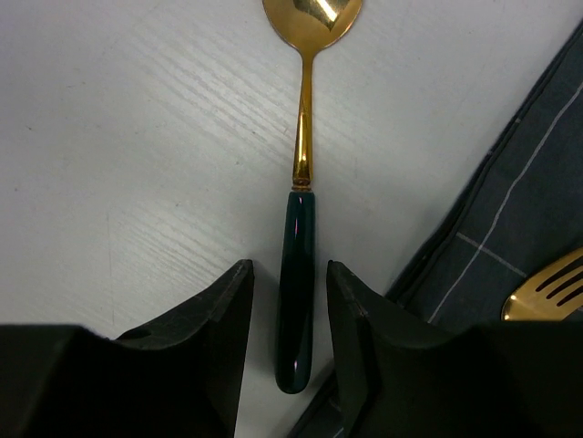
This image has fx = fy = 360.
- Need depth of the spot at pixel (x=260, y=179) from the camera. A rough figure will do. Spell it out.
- Six inches
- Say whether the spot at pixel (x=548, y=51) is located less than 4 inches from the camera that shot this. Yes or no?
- No
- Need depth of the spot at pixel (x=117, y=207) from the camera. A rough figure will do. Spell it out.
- Six inches
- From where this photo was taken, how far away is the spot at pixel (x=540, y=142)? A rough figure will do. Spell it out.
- Five inches
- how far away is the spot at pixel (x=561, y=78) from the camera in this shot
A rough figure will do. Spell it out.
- Five inches
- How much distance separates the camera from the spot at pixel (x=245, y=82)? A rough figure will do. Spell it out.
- Six inches
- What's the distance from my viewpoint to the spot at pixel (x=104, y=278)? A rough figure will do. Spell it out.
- Six inches
